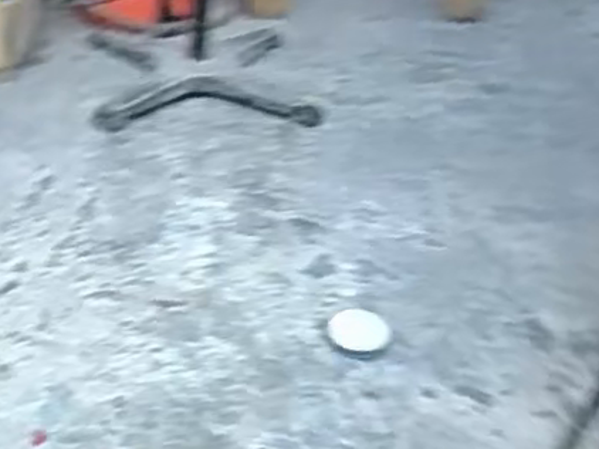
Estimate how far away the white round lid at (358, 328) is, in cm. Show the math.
Endpoints: (325, 331), (391, 331)
True span ≈ 8.4 cm
Span in pixels = 391 - 325 = 66 px
Focal length ≈ 920 px
Depth = focal length · true span / span in pixels = 920 · 8.4 / 66 = 117.1 cm
